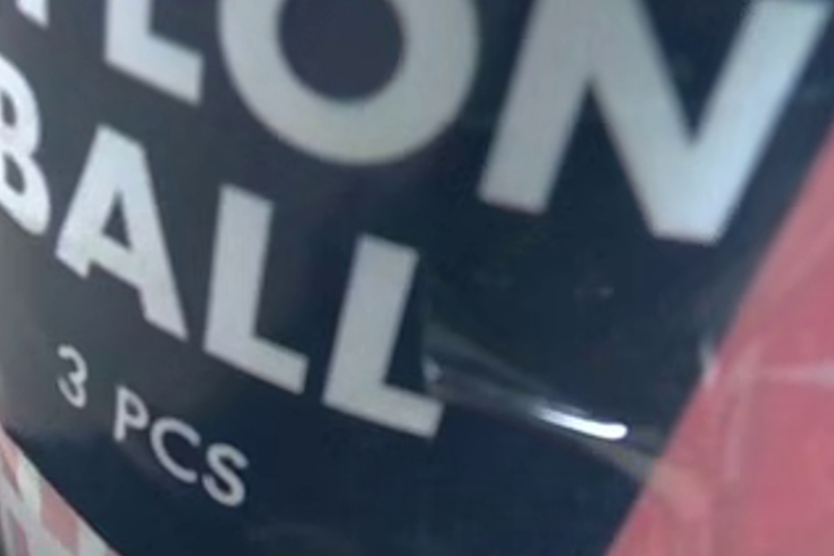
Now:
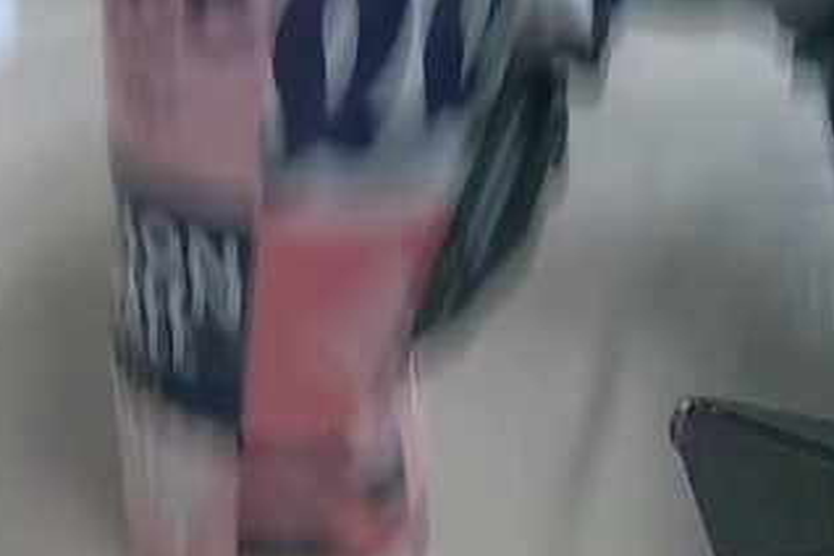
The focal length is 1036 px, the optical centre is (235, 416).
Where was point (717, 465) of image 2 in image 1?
on the gripper
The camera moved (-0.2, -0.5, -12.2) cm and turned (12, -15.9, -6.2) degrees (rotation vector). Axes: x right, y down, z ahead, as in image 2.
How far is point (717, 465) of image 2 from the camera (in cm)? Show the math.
Match in image 1: it moves with the camera, so can't triangulate
Depth by eye ≈ 9.1 cm
